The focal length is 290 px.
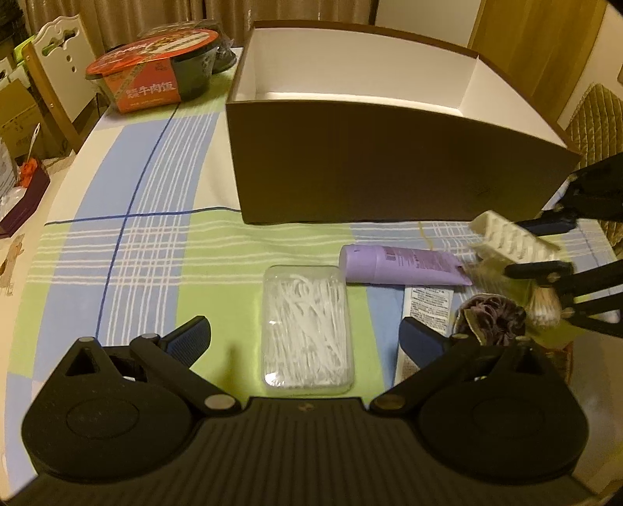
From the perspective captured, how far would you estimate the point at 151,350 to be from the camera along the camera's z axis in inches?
3.18

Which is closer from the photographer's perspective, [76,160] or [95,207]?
[95,207]

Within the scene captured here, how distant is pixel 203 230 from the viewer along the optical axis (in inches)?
9.56

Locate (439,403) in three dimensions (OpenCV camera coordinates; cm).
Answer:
(3.1, 3.6, 5.5)

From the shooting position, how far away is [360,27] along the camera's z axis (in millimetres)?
295

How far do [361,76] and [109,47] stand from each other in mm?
1459

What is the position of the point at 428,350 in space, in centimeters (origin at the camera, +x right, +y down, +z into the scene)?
(5.0, 4.2, 10.7)

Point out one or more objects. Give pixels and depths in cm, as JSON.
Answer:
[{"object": "floss-pick case", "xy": [305, 330], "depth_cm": 17.6}]

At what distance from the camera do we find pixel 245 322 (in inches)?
7.92

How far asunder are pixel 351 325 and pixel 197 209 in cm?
17.0

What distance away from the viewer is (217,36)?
0.308 meters

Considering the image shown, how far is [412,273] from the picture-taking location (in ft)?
0.688

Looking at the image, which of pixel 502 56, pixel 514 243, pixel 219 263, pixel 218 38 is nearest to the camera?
pixel 514 243

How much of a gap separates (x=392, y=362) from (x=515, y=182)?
20.3cm

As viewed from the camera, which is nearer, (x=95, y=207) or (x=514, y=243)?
(x=514, y=243)

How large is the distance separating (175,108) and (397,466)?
44.4 centimetres

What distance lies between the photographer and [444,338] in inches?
3.95

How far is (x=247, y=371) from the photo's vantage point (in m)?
0.181
